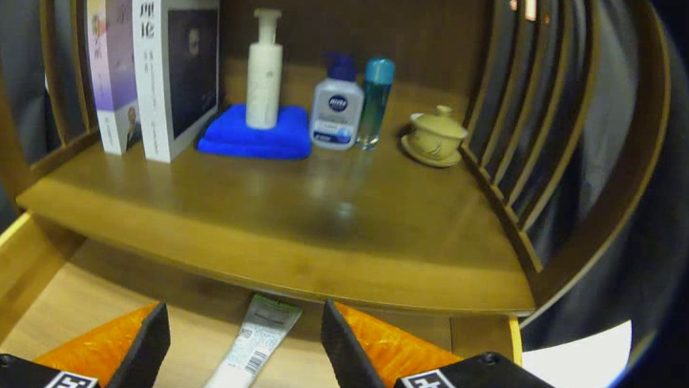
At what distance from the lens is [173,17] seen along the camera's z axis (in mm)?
231

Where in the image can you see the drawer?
(15, 287)

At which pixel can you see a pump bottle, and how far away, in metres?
(264, 73), 0.351 metres

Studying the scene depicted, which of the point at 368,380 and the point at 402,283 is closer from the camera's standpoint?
the point at 368,380

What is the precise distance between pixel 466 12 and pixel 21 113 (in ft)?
3.230

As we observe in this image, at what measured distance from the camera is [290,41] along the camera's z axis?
1.374 feet

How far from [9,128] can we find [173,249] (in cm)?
22.9

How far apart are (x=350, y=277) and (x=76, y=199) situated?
271 mm

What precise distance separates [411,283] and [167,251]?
0.633 ft

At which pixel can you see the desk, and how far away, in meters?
[291,221], 0.272 meters

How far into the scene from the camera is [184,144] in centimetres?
33.6

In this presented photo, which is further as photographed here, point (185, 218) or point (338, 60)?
point (338, 60)

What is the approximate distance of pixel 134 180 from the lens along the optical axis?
0.270m

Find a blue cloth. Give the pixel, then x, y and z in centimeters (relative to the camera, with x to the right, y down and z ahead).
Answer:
(253,137), at (-10.5, -7.7, 35.2)

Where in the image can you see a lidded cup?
(436, 133)

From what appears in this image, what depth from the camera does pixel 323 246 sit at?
0.832ft

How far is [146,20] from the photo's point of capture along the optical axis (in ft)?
0.687

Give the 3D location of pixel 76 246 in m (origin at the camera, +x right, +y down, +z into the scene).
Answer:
(-0.331, 0.083, 0.284)

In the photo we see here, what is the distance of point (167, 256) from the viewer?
20.4 cm

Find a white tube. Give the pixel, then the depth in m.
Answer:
(252, 350), 0.240 m

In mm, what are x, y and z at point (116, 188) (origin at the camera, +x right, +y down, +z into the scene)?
(-224, -5, 252)

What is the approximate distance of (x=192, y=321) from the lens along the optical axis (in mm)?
273

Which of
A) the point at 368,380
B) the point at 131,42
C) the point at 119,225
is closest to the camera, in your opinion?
the point at 368,380
